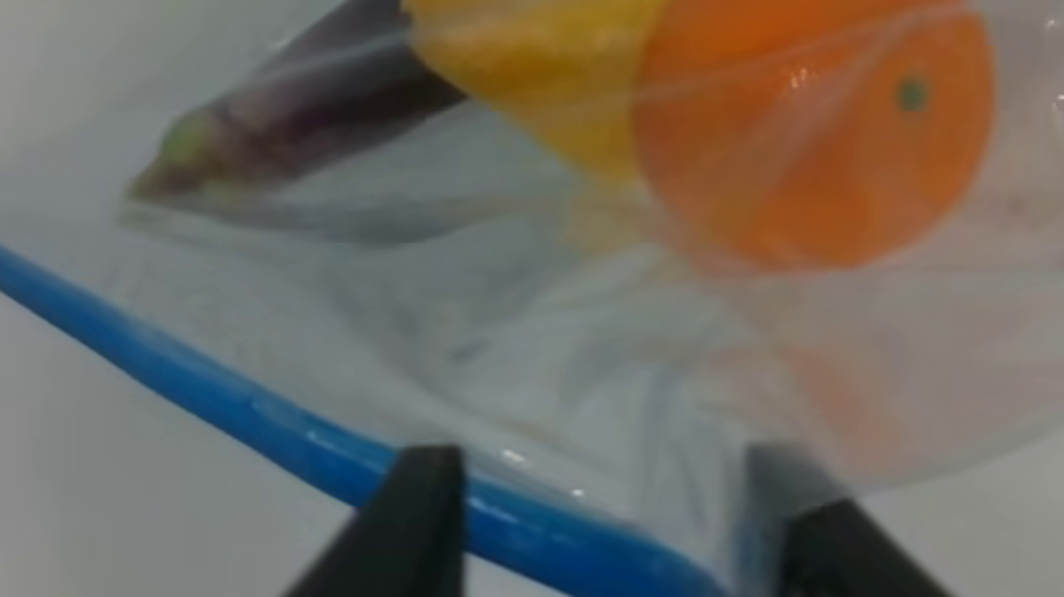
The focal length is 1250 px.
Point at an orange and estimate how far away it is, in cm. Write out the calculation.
Position in the image: (816, 97)
Endpoints: (639, 99), (992, 99)
Size in the image = 992 − 639 = 353 px
Real size ≈ 8.9 cm
Distance = focal length × real size ÷ size in the image = 1250 × 8.9 ÷ 353 = 31.5 cm
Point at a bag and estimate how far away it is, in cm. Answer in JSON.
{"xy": [632, 204], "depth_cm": 34.1}
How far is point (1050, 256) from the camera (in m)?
0.28
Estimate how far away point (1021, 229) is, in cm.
29.0
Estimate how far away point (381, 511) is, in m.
0.10
